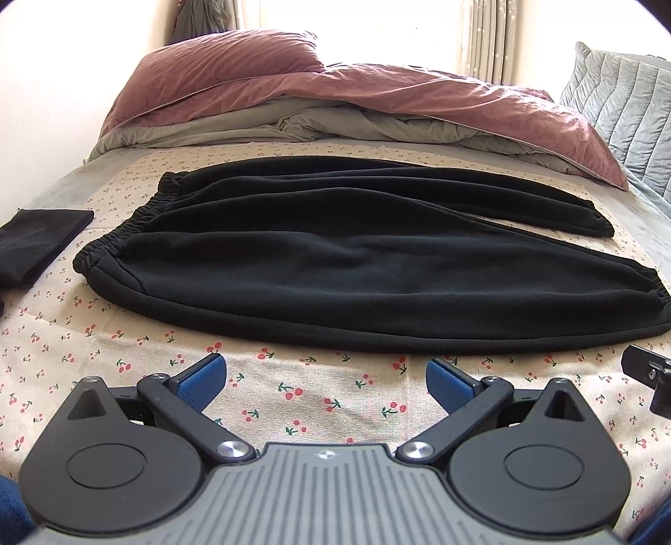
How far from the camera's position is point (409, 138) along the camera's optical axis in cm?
66.5

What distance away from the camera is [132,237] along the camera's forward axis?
1.082 ft

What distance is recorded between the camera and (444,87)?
628 mm

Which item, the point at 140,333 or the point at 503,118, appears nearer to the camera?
the point at 140,333

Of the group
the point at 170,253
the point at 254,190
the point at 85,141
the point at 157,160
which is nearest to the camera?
the point at 170,253

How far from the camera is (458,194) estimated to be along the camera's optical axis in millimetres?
407

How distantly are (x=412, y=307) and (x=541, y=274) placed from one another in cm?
18.5

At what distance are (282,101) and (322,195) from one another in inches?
18.08

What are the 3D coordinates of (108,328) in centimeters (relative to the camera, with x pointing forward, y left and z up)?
(25.4, 21.6, -4.0)

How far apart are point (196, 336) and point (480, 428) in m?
0.238

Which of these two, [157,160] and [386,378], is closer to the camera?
[386,378]

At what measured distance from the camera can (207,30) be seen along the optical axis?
4.801 ft

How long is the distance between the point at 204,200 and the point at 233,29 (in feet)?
7.112

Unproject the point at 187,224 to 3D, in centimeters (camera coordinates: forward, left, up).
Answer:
(35.8, 17.3, 7.8)

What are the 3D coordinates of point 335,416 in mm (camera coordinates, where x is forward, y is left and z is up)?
(203, -6, -89)

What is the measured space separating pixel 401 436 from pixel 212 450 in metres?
0.163

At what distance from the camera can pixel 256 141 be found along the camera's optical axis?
66.4 cm

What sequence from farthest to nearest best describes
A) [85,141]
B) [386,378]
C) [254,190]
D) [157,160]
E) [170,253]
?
[85,141] > [157,160] > [254,190] > [170,253] > [386,378]

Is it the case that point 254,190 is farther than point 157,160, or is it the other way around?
point 157,160

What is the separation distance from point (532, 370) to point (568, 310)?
87 millimetres

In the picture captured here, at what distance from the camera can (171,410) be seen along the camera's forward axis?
74 mm

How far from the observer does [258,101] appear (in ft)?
2.117

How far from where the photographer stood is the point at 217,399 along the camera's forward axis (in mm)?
210
